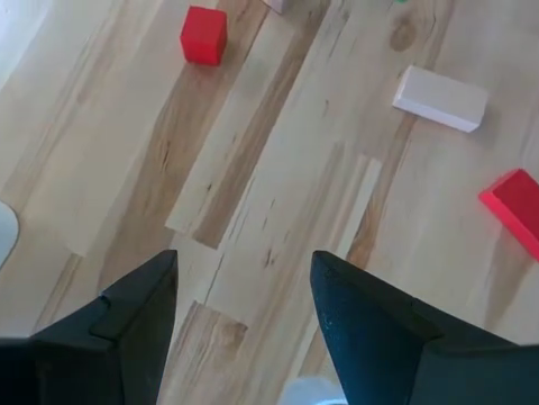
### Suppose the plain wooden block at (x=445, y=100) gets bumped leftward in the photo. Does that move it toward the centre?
Yes.

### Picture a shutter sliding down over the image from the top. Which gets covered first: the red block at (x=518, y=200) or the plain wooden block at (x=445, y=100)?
The plain wooden block.

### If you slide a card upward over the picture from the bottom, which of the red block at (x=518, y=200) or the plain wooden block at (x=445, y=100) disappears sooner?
The red block.

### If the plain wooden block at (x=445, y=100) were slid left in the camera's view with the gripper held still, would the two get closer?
Yes.

